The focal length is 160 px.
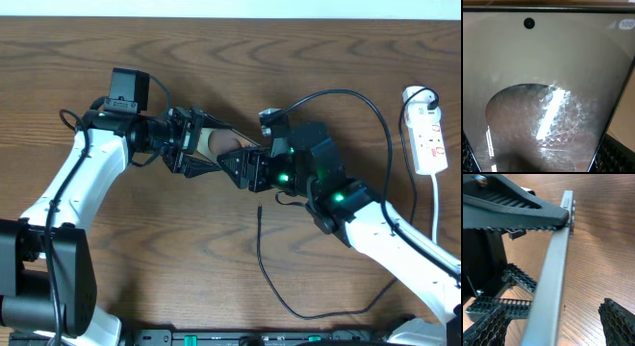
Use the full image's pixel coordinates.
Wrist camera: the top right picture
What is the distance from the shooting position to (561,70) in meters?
0.065

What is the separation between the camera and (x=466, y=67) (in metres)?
0.062

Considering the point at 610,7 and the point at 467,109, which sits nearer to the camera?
the point at 610,7

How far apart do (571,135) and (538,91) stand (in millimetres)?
33

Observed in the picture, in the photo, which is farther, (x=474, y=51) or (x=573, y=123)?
(x=573, y=123)

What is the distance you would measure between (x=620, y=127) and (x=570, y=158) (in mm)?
889

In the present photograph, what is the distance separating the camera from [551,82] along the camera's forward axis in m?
0.068

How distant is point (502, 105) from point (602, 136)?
56 mm

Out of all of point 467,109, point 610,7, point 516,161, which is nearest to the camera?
point 610,7

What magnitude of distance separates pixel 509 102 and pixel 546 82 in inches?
0.81

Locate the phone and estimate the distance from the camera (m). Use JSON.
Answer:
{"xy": [527, 86], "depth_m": 0.068}

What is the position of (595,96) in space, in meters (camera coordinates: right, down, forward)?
(0.021, 0.005, 0.073)

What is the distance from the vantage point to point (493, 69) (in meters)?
0.063

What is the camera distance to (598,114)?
79mm

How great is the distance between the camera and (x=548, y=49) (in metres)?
0.060

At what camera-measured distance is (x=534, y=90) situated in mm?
69

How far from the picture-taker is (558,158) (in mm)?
95

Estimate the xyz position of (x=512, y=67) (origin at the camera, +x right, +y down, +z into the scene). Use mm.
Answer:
(-15, -8, 63)
